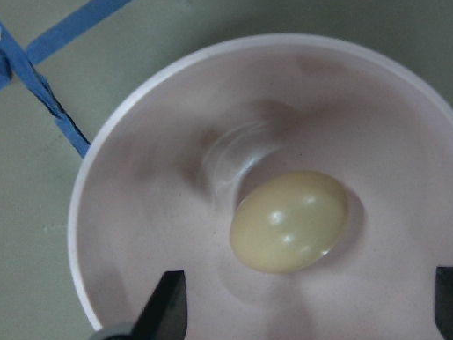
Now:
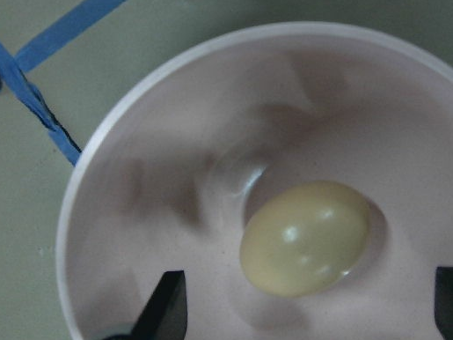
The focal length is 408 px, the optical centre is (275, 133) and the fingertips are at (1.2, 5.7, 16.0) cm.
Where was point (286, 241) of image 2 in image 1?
[272, 224]
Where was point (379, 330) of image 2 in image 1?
[354, 304]
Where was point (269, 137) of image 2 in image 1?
[259, 130]
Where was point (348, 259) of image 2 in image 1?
[327, 240]
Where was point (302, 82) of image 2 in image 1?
[290, 82]
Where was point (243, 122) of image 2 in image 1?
[235, 116]
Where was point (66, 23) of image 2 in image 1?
[73, 20]
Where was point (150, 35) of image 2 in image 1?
[152, 33]
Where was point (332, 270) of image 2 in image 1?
[313, 250]
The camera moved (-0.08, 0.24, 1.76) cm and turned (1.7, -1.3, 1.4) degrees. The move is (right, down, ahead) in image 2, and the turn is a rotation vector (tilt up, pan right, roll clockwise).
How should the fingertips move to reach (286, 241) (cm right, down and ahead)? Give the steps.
Match in image 1: (272, 224)
Lens distortion: small
Corrected for the turn = (272, 224) rotated by (-1.7, 1.3, -1.4) degrees = (284, 237)
Disparity in y = 237 - 241 = -4 px, too small to triangulate
Depth: about 16.1 cm
Right of the camera = (x - centre x) * depth / focal length = (286 - 275) * 16.1 / 408 = 0.4 cm
Down from the camera = (y - centre y) * depth / focal length = (241 - 133) * 16.1 / 408 = 4.3 cm
From the fingertips = (right, down, depth) - fingertips = (0.4, 4.3, 16.1) - (1.2, 5.7, 16.0) = (-0.8, -1.4, 0.1) cm
Would the fingertips close on that exact spot? maybe
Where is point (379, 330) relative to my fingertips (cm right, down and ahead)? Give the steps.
Match in image 1: (354, 304)
Lens distortion: small, but there's too little parallax to triangulate reliably
Depth: about 17.2 cm
Right of the camera = (x - centre x) * depth / focal length = (379 - 275) * 17.2 / 408 = 4.4 cm
Down from the camera = (y - centre y) * depth / focal length = (330 - 133) * 17.2 / 408 = 8.3 cm
From the fingertips = (right, down, depth) - fingertips = (4.4, 8.3, 17.2) - (1.2, 5.7, 16.0) = (3.2, 2.6, 1.2) cm
Would the fingertips close on that exact spot? no
